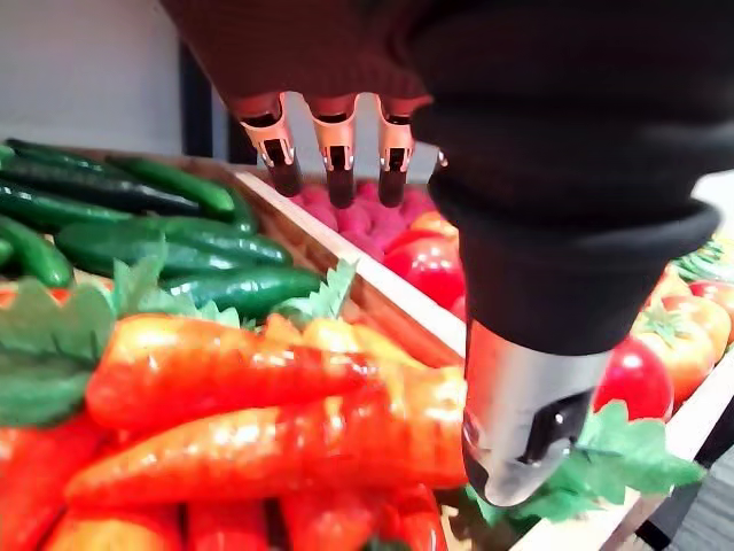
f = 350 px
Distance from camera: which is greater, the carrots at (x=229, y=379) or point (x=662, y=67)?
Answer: the carrots at (x=229, y=379)
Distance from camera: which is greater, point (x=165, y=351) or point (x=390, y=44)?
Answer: point (x=165, y=351)
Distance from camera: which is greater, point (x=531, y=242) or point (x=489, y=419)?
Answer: point (x=489, y=419)
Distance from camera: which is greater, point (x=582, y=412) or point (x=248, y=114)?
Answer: point (x=248, y=114)
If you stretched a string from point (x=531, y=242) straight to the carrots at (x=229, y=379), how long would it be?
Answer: about 12.2 centimeters
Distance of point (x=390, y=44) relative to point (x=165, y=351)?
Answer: about 12.8 centimeters
